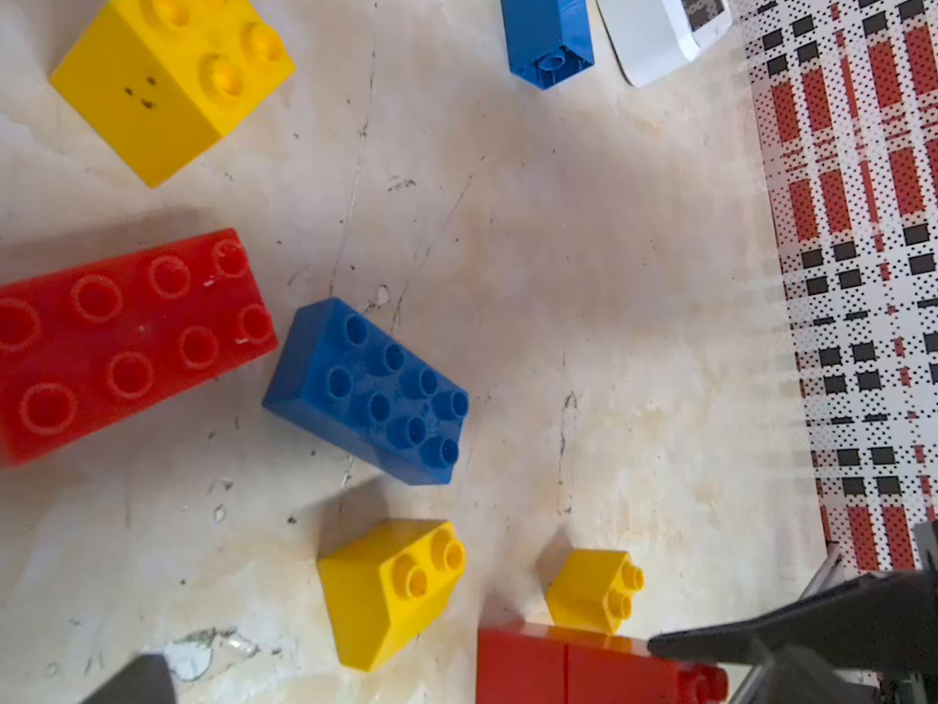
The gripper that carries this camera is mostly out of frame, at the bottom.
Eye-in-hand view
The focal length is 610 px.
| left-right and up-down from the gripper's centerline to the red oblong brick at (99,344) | 0.078 metres to the left; 0.029 metres up |
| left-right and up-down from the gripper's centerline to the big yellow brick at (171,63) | 0.063 metres to the left; 0.079 metres up |
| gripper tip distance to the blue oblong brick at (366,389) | 0.100 metres |
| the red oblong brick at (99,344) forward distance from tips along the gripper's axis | 0.053 metres |
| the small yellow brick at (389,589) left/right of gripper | left |
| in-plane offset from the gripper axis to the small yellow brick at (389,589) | 0.021 metres to the left; 0.043 metres down |
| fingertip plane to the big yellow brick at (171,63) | 0.079 metres |
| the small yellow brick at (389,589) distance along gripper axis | 0.057 metres |
